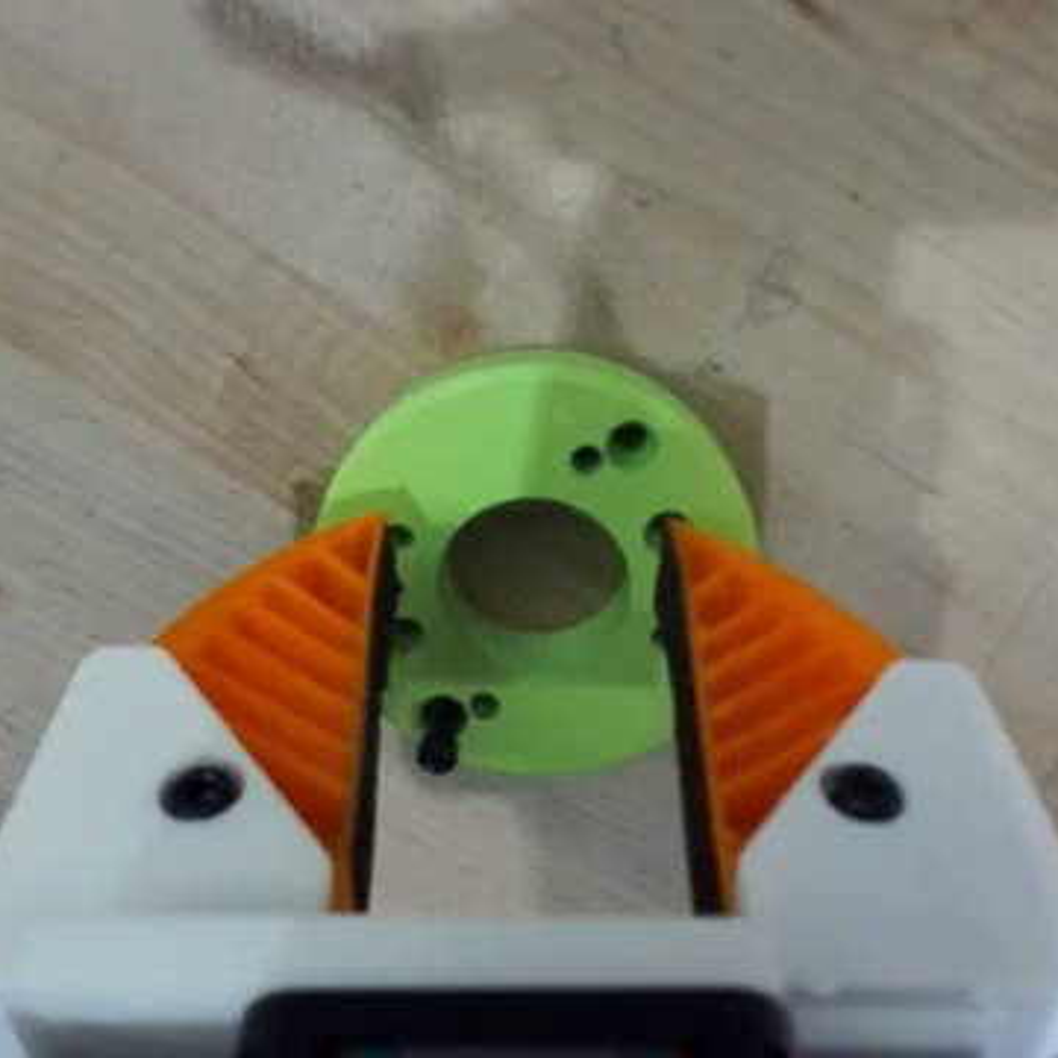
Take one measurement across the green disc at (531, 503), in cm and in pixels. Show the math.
True span: about 8.7 cm
Opposite edges: (482, 360), (619, 760)
Span in the image = sqrt((619 - 482)^2 + (760 - 360)^2) = 423 px
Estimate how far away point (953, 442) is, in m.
0.215
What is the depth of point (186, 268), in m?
0.213
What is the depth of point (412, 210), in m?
0.207
